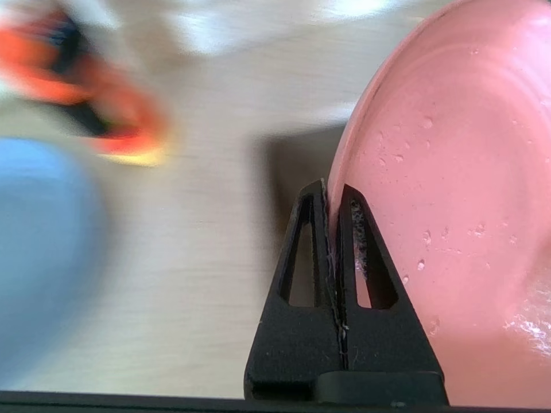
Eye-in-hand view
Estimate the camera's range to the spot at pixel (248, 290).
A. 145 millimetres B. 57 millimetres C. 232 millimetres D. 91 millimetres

C. 232 millimetres

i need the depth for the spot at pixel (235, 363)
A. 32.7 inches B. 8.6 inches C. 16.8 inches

B. 8.6 inches

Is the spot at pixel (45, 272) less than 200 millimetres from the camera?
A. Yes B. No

B. No

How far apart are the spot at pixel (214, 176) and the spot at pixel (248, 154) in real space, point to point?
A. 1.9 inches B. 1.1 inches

B. 1.1 inches

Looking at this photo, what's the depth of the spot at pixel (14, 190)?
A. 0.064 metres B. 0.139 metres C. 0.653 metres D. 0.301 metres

D. 0.301 metres

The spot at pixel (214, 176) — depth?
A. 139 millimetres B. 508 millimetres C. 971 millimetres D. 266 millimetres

D. 266 millimetres

